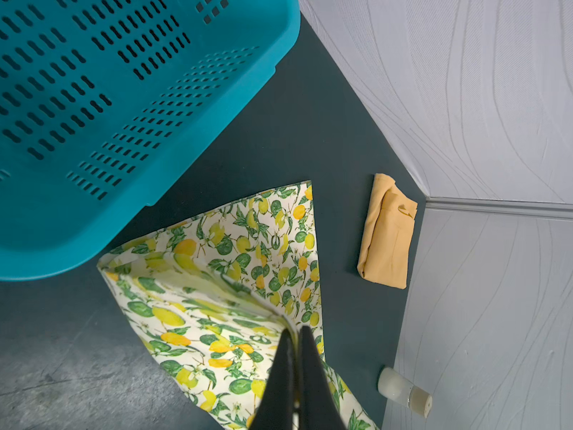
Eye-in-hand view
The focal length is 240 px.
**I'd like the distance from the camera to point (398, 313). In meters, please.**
That's 0.654 m.

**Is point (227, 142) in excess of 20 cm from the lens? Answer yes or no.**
Yes.

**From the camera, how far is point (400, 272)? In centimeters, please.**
I'd say 57.8 cm.

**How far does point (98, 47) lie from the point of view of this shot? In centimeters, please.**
That's 19.4 cm.

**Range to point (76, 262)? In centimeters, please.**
About 12.3 cm.

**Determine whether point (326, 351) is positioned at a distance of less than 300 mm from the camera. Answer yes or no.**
No.

